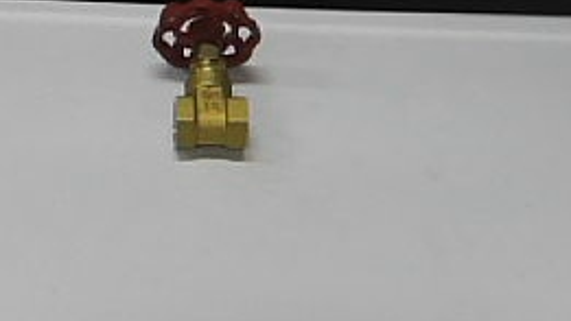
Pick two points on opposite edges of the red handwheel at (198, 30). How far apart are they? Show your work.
Actual size ≈ 5.0 cm
Opposite edges: (156, 30), (259, 30)
Apparent size = 259 - 156 = 103 px
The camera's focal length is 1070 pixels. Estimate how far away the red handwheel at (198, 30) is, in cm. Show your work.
Distance from the camera = focal length * actual size / apparent size = 1070 * 5.0 / 103 = 51.9 cm
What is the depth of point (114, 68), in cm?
53.9
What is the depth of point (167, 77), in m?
0.54
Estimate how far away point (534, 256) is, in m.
0.47
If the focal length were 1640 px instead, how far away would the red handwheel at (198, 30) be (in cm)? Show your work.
Distance from the camera = focal length * actual size / apparent size = 1640 * 5.0 / 103 = 79.6 cm
